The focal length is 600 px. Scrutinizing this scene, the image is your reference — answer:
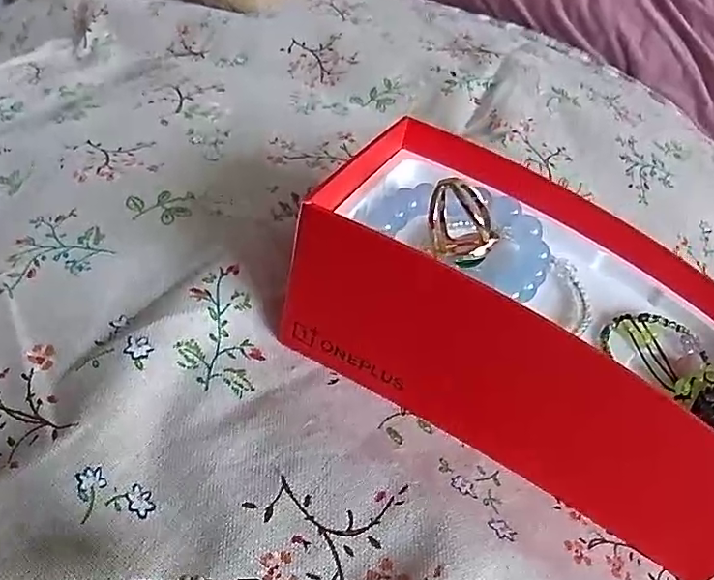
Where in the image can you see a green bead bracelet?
(699, 367)

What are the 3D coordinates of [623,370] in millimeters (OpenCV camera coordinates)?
(74, 17, 152)

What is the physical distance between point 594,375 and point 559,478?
0.139ft

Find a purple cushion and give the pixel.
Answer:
(699, 38)

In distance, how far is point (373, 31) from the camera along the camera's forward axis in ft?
1.422

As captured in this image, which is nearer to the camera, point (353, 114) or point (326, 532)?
point (326, 532)

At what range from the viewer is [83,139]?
0.942ft

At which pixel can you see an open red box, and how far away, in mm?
(506, 396), 175 mm

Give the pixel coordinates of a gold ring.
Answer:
[459,226]

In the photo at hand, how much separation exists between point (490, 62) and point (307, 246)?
0.988 ft

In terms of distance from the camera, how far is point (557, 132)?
14.62 inches

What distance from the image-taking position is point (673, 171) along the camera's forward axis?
0.367 meters

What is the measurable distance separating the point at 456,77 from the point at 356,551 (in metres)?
0.332

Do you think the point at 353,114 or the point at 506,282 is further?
the point at 353,114

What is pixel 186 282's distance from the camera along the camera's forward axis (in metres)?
0.204

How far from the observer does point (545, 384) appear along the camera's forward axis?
0.545 ft

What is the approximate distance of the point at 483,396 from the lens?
0.179 m

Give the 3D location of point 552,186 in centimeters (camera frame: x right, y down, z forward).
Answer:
(7.9, -4.5, 22.9)

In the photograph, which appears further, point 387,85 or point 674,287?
point 387,85

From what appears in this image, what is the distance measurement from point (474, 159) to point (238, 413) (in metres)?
0.140

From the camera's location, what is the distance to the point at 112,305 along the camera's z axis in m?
0.191
